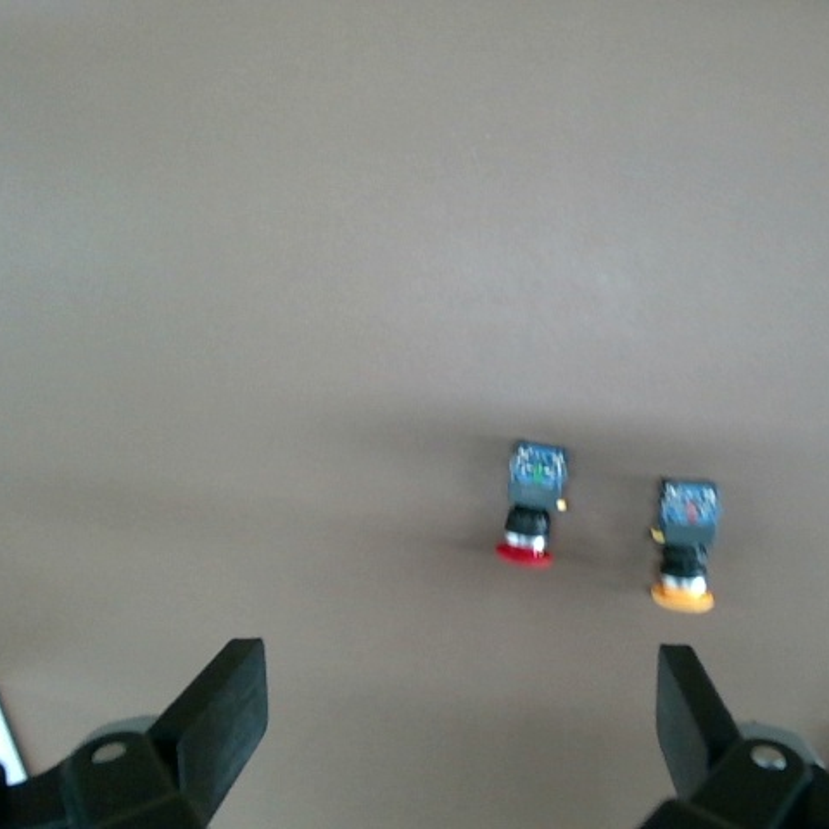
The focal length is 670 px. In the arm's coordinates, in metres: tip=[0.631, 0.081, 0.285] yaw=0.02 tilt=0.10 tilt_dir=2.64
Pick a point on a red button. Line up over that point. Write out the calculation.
Red button: at (531, 503)
Spot straight below the gripper: (527, 484)
Offset right in the image ≈ 0.003 m
Offset up in the image ≈ -0.012 m
Image right, in the arm's axes = (cos(yaw), sin(yaw)) = (cos(0.02), sin(0.02)) = (1.000, 0.020)
Image up, in the arm's axes = (-sin(yaw), cos(yaw)) = (-0.020, 1.000)
Move = offset right × image right + offset up × image up = 0.003 × (1.000, 0.020) + (-0.012) × (-0.020, 1.000) = (0.003, -0.012) m
Target = tip + move = (0.631, 0.081) + (0.003, -0.012) = (0.634, 0.069) m
Distance to move = √(0.003² + (-0.012)²) = 0.012 m
Lined up before moving (within 0.02 m)? 0.012 < 0.02, so yes
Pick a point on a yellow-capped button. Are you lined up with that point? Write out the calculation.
Yellow-capped button: at (688, 543)
Spot straight below the gripper: (527, 484)
Offset right in the image ≈ 0.100 m
Offset up in the image ≈ -0.037 m
Image right, in the arm's axes = (cos(yaw), sin(yaw)) = (cos(0.02), sin(0.02)) = (1.000, 0.020)
Image up, in the arm's axes = (-sin(yaw), cos(yaw)) = (-0.020, 1.000)
Move = offset right × image right + offset up × image up = 0.100 × (1.000, 0.020) + (-0.037) × (-0.020, 1.000) = (0.101, -0.035) m
Target = tip + move = (0.631, 0.081) + (0.101, -0.035) = (0.732, 0.046) m
Distance to move = √(0.101² + (-0.035)²) = 0.107 m
Lined up (within 0.02 m)? 0.107 ≥ 0.02, so no
